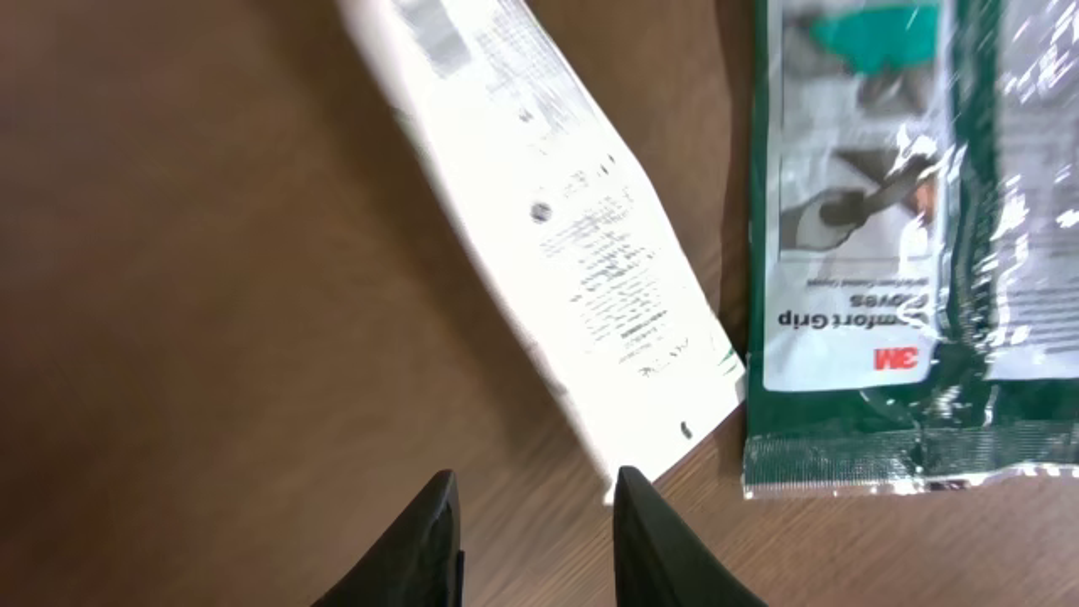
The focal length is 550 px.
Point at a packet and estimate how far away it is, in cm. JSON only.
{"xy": [552, 208], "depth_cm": 17.7}
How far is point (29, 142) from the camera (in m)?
0.21
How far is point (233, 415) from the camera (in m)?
0.22
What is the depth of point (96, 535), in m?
0.22
